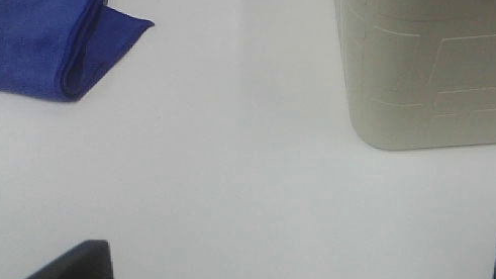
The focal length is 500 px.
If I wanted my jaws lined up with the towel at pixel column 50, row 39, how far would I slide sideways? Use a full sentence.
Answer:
Centering the tool tip on the towel at pixel column 50, row 39 calls for a sideways translation of 20.8 centimeters to the left.
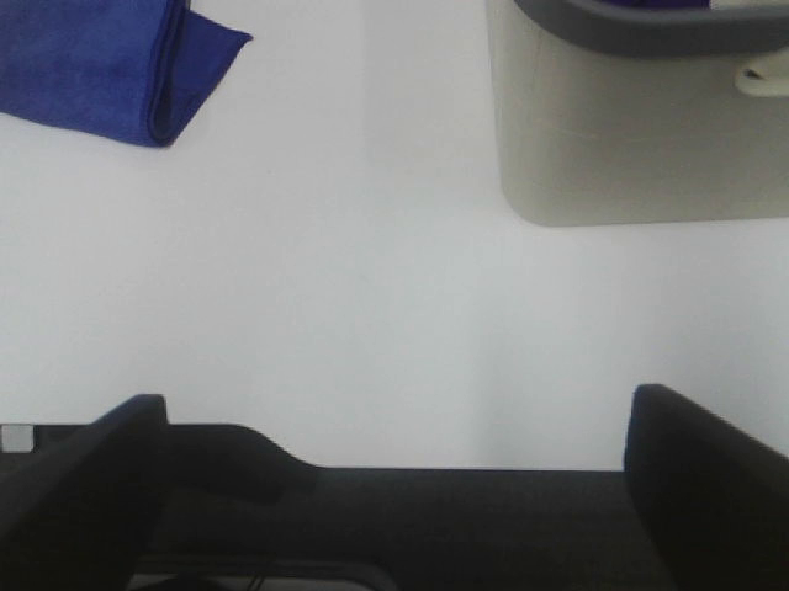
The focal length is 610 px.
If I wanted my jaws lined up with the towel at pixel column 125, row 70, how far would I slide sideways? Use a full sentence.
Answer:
Centering the tool tip on the towel at pixel column 125, row 70 calls for a sideways translation of 17.6 centimeters to the left.
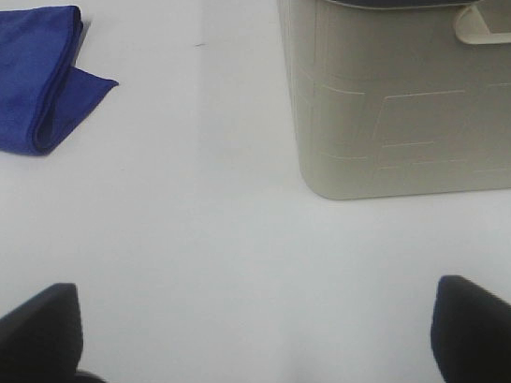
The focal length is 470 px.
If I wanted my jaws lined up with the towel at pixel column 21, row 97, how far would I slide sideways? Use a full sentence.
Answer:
Centering the tool tip on the towel at pixel column 21, row 97 calls for a sideways translation of 20.8 centimeters to the left.
